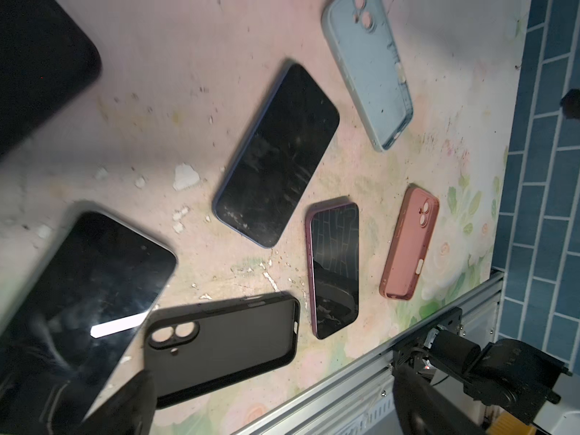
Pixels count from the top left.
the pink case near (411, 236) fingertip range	33.5cm
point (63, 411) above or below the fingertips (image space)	below
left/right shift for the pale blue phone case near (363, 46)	9.9cm to the right
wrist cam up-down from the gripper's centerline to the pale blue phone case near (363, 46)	14.1cm up
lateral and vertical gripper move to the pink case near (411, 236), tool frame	20.6cm to the right, 7.0cm down
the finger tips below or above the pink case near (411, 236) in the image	below
